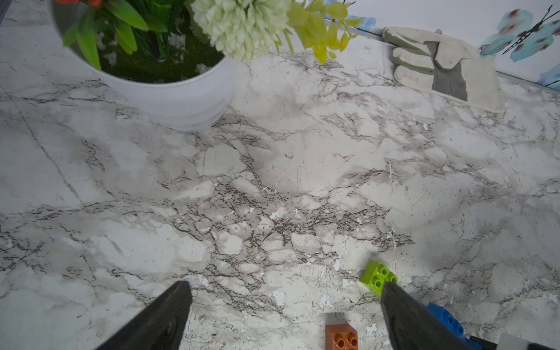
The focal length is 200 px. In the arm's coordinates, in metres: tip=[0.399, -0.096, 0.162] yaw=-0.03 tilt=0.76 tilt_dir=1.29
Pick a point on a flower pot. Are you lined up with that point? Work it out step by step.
Flower pot: pixel (169, 96)
Going straight down, the gripper lands at: (254, 257)
Gap right in the picture ≈ -0.077 m
Gap up in the picture ≈ 0.118 m
Picture right, in the arm's axes = (cos(yaw), sin(yaw)) = (cos(-0.03), sin(-0.03)) = (1.000, -0.030)
Picture up, in the arm's axes = (-sin(yaw), cos(yaw)) = (0.030, 1.000)
Move = gap right × picture right + gap up × picture up = -0.077 × (1.000, -0.030) + 0.118 × (0.030, 1.000) = (-0.073, 0.120) m
New position = tip + move = (0.399, -0.096) + (-0.073, 0.120) = (0.326, 0.024) m
Distance to move = √((-0.073)² + 0.120²) = 0.140 m
Lined up (within 0.02 m)? 0.140 ≥ 0.02, so no
